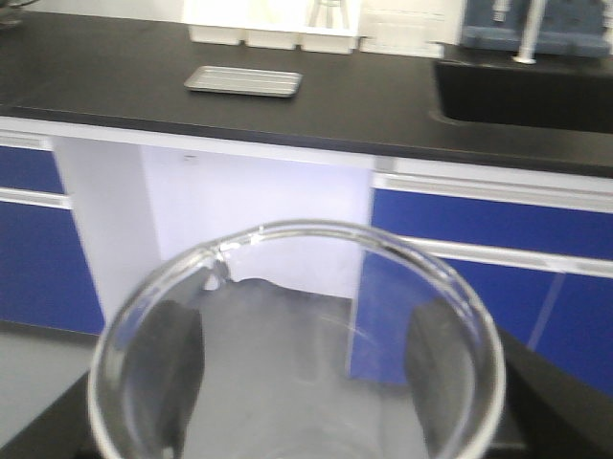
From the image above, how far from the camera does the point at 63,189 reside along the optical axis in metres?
1.054

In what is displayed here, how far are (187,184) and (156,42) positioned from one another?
0.404m

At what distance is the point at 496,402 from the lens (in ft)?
0.264

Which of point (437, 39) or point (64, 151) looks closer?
point (64, 151)

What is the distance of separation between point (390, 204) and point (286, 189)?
50.9 centimetres

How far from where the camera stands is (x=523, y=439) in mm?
82

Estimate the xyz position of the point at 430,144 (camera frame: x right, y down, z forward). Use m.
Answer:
(0.221, -0.126, 0.845)

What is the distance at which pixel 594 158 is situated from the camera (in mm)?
818

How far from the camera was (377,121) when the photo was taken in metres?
0.928

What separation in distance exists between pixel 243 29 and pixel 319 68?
0.878ft

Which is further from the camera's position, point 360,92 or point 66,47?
point 66,47

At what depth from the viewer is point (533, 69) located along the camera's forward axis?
1238 mm

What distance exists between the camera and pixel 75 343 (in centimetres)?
140.8

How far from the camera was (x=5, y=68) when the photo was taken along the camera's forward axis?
110.6cm

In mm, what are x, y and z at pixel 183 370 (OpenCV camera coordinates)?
(-27, 34, 104)

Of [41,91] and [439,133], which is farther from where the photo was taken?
[41,91]

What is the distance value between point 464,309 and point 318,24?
1399 millimetres

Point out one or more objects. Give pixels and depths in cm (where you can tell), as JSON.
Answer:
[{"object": "silver tray", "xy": [242, 80], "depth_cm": 107.6}, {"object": "beaker", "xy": [298, 335]}]
